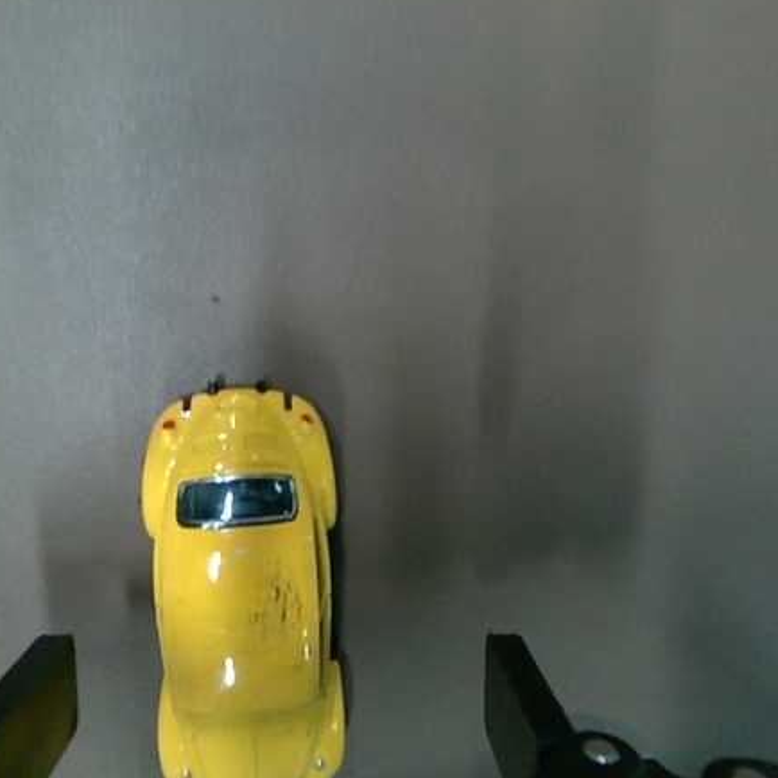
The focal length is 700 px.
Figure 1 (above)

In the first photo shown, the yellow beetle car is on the left.
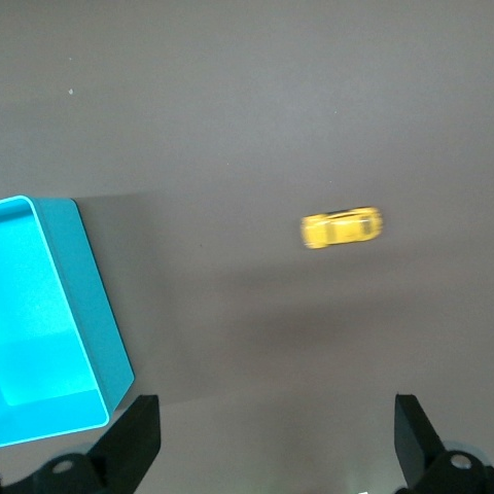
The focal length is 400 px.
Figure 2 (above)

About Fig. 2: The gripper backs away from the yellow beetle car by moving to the left.
